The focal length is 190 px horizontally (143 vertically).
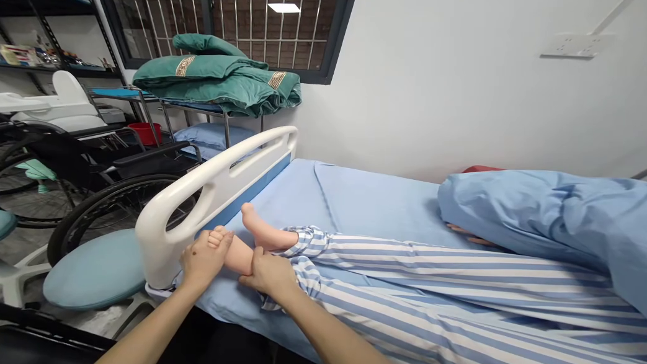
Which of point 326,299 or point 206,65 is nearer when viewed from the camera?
point 326,299

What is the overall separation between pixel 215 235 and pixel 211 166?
0.188 meters

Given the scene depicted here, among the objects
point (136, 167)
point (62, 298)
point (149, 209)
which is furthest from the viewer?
point (136, 167)

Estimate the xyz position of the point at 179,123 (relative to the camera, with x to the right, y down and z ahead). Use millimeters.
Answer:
(-1347, -734, 1533)

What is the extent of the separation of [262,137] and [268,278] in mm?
488

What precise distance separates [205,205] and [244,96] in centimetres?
72.6

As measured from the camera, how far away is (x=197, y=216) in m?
0.379

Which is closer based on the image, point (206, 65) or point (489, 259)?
point (489, 259)

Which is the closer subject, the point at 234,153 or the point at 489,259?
the point at 234,153

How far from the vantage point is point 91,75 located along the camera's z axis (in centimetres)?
111.2

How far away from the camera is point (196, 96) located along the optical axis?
89.6 cm

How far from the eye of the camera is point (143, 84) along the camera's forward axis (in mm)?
905

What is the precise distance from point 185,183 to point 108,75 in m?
2.126

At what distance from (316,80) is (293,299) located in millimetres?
1394

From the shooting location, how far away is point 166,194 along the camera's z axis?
0.932 ft

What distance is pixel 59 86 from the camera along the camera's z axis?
72.3cm

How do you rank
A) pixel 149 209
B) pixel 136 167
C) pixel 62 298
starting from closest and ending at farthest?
pixel 149 209 < pixel 62 298 < pixel 136 167

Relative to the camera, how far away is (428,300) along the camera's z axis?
48.7 cm

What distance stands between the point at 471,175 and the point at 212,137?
53.79 inches

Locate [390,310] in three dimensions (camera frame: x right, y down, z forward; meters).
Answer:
(0.105, 0.285, 0.365)

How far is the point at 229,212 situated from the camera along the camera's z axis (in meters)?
0.499

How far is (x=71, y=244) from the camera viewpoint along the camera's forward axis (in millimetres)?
439

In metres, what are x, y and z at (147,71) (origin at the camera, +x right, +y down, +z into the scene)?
(-0.935, -0.790, 0.824)
